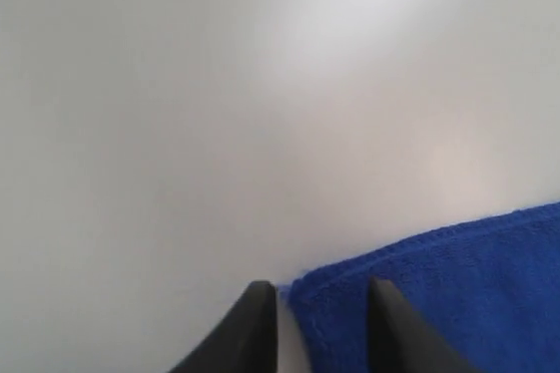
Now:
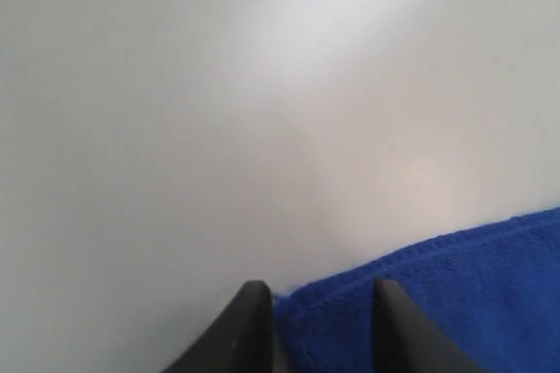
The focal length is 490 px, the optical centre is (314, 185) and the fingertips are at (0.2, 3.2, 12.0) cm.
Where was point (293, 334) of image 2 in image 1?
[304, 311]
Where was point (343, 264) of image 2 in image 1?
[350, 251]
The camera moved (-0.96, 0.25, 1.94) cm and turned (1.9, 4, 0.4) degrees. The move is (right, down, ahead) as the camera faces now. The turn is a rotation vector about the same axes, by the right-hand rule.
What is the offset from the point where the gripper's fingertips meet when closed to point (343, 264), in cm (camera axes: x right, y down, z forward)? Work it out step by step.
In image 1: (350, 251)
Lens distortion: small
Corrected for the turn = (350, 251) rotated by (-1.9, -4, -0.4) degrees = (316, 267)
Disparity in x = 316 - 343 = -27 px
Pixels from centre = 316 - 314 = 2 px
Depth = (focal length * move right - pixels from centre * move ahead) / disparity = (490 * (-0.96) - 2 * 1.94) / (-27) = (-470.4 - 3.88) / (-27) = -474.28 / (-27) = 17.6 cm
Right of the camera = (x - centre x) * depth / focal length = (343 - 314) * 17.6 / 490 = 1.0 cm
Down from the camera = (y - centre y) * depth / focal length = (264 - 185) * 17.6 / 490 = 2.8 cm
From the fingertips = (right, down, depth) - fingertips = (1.0, 2.8, 17.6) - (0.2, 3.2, 12.0) = (0.8, -0.4, 5.6) cm
Between the fingers? no
